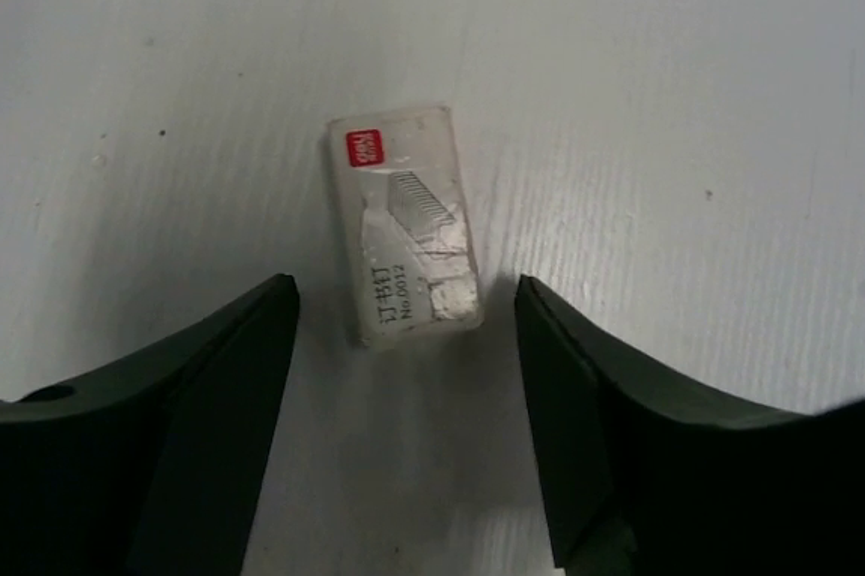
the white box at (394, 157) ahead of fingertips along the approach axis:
21 millimeters
